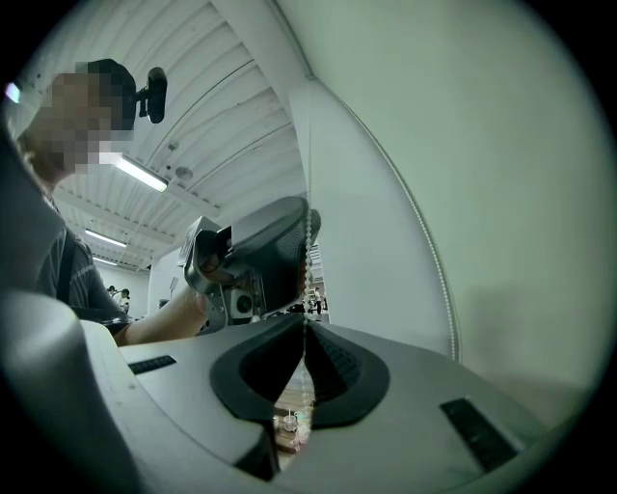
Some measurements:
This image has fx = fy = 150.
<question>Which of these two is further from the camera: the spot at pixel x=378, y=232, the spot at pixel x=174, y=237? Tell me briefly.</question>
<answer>the spot at pixel x=174, y=237</answer>
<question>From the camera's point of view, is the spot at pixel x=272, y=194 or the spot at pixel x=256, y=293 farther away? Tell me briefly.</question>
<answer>The spot at pixel x=272, y=194 sits farther back.</answer>
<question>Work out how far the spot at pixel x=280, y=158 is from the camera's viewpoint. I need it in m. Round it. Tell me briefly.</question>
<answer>Estimated at 1.58 m.</answer>
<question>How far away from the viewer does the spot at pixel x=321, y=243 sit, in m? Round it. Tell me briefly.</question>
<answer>That's 0.32 m.</answer>
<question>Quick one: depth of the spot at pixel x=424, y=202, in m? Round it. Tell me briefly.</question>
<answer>About 0.24 m.</answer>
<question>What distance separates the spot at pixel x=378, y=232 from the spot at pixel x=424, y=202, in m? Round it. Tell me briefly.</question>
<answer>About 0.12 m.</answer>
